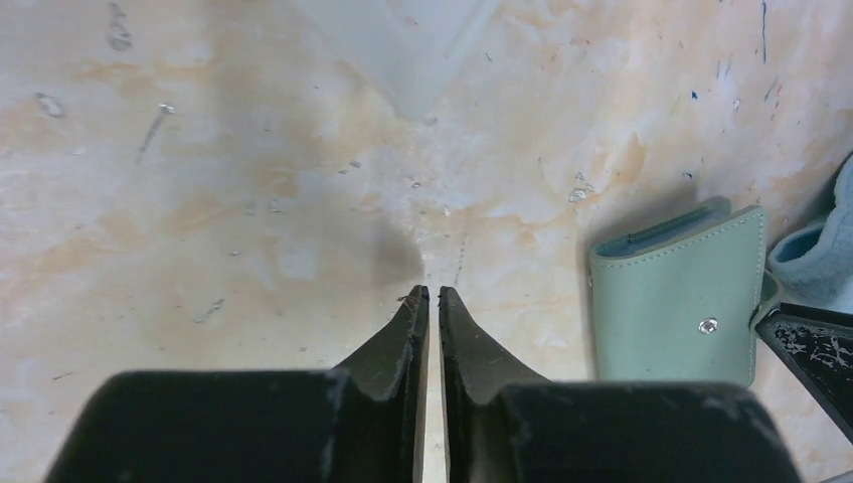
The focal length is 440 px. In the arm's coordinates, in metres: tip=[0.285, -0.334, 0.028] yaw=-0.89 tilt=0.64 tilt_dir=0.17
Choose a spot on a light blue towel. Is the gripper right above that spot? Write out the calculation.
Light blue towel: at (810, 262)
Where the gripper would land: (419, 281)
Error right in the image: about 0.196 m
Error up in the image: about -0.011 m (as if seen from straight overhead; perspective puts the point's pixel above the landing spot)
Image right, in the arm's axes = (cos(yaw), sin(yaw)) = (cos(-0.89), sin(-0.89)) = (0.629, -0.777)
Image up, in the arm's axes = (-sin(yaw), cos(yaw)) = (0.777, 0.629)
Move = error right * image right + error up * image up = 0.196 * (0.629, -0.777) + (-0.011) * (0.777, 0.629) = (0.115, -0.159) m
Goal = tip + move = (0.285, -0.334) + (0.115, -0.159) = (0.400, -0.493) m
Distance to move = sqrt(0.115^2 + (-0.159)^2) = 0.196 m
Lined up (within 0.02 m)? 0.196 >= 0.02, so no
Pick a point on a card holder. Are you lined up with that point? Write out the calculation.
Card holder: at (676, 272)
Where the gripper would land: (419, 281)
Error right in the image: about 0.105 m
Error up in the image: about -0.003 m
Image right, in the arm's axes = (cos(yaw), sin(yaw)) = (cos(-0.89), sin(-0.89)) = (0.629, -0.777)
Image up, in the arm's axes = (-sin(yaw), cos(yaw)) = (0.777, 0.629)
Move = error right * image right + error up * image up = 0.105 * (0.629, -0.777) + (-0.003) * (0.777, 0.629) = (0.064, -0.083) m
Goal = tip + move = (0.285, -0.334) + (0.064, -0.083) = (0.349, -0.417) m
Distance to move = sqrt(0.064^2 + (-0.083)^2) = 0.105 m
Lined up (within 0.02 m)? 0.105 >= 0.02, so no
